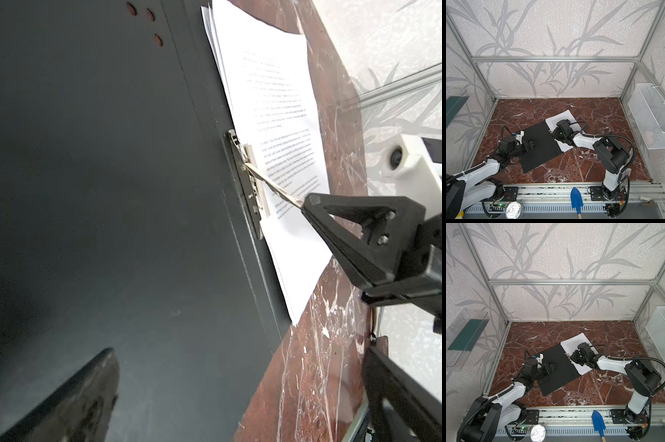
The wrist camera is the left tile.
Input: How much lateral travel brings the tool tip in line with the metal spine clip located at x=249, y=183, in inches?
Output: 0.5 in to the right, more or less.
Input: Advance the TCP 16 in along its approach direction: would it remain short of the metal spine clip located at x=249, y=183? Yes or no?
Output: No.
